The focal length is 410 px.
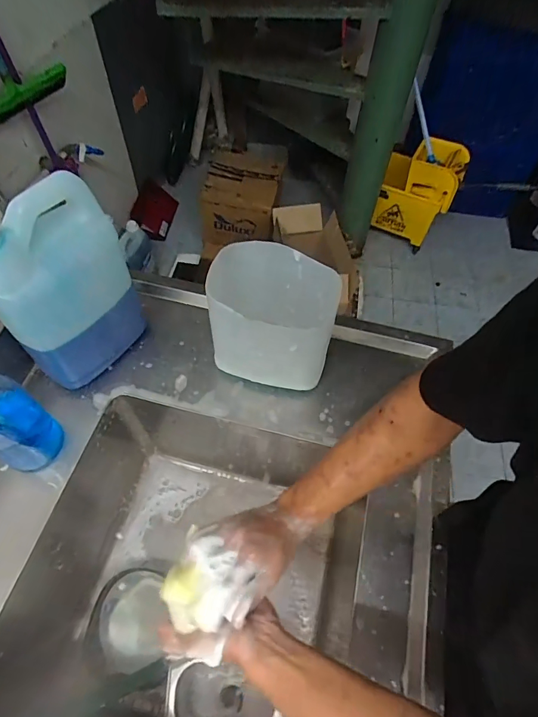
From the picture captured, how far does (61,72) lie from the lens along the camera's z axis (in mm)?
1301

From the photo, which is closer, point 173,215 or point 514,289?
point 514,289

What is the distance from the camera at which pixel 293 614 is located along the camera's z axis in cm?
82.2

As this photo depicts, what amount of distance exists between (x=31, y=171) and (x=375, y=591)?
1.666 metres

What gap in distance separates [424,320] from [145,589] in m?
1.696

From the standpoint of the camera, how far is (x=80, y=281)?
1.959 ft

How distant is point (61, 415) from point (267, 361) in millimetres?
376

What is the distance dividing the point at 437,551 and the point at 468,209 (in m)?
2.114

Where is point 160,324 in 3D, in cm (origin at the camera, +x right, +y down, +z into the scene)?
(-21.4, -6.6, 81.3)

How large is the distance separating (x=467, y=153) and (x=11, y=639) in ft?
7.401

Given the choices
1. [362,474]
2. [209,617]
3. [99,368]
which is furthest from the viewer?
[99,368]

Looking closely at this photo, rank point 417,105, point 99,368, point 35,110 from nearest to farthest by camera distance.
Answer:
point 99,368 < point 35,110 < point 417,105

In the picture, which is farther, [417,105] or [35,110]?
[417,105]

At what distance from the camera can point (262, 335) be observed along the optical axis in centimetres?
59.2

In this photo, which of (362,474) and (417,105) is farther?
(417,105)

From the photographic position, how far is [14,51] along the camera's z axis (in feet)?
4.604

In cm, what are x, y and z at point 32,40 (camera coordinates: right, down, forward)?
(-79.2, -106.3, 138.5)

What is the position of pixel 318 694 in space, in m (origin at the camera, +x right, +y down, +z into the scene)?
(0.045, 0.306, 0.376)

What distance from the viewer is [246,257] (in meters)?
0.634

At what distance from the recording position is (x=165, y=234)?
2.289m

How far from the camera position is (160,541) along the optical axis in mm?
890

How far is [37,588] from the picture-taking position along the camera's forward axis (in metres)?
0.750

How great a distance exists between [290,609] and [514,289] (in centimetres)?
198.1
